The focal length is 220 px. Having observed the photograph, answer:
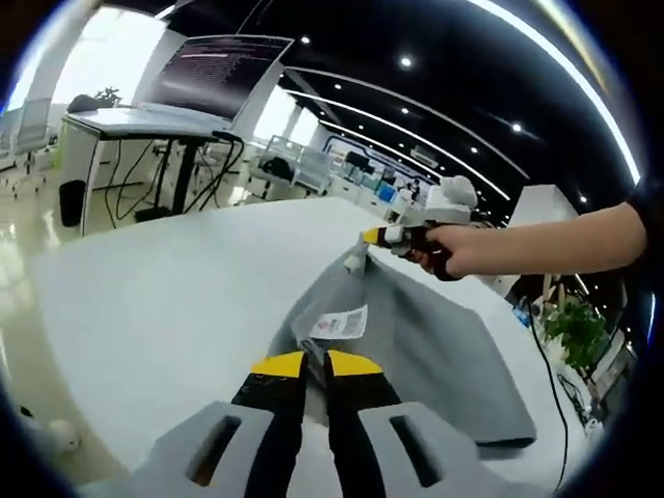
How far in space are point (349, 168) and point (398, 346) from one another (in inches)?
239.01

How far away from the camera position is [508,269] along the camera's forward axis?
7.07 inches

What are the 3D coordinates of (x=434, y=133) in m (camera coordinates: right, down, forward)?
(2.471, -2.723, 4.021)

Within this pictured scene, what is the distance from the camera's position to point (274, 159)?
2.357 metres

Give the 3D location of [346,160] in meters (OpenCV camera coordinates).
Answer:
(0.568, -2.574, 5.717)

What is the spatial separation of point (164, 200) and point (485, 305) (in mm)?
2585

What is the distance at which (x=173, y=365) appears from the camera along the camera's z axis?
0.328 feet

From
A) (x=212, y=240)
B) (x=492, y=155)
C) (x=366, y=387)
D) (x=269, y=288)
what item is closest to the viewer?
(x=366, y=387)

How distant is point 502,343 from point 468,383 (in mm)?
296

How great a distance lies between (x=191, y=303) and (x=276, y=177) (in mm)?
2456

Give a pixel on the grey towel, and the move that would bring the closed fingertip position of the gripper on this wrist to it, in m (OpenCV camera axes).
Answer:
(415,342), offset (0.113, 0.060, 0.115)

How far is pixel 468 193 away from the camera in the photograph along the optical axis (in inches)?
9.83

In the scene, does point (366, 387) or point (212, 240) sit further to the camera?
point (212, 240)

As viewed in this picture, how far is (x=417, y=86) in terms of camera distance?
8.695 feet

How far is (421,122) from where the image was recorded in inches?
154.65

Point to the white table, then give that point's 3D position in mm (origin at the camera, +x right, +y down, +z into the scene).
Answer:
[156,311], at (-127, 44, 125)

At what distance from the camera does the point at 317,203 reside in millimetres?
718

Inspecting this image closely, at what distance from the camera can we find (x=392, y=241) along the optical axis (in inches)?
12.58

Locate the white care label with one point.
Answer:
(341, 324)

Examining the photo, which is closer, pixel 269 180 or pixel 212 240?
pixel 212 240
